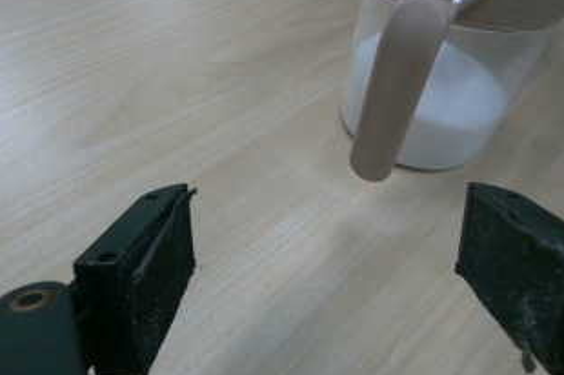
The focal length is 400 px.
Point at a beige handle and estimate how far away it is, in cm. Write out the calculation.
Pixel: (423, 13)
Endpoints: (372, 75), (419, 95)
Size in pixels = sqrt((419 - 372)^2 + (95 - 75)^2) = 51 px
Actual size ≈ 1.6 cm
Depth = focal length * actual size / size in pixels = 400 * 1.6 / 51 = 12.5 cm
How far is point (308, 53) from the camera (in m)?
0.25
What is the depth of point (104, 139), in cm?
19.3
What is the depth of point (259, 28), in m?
0.27
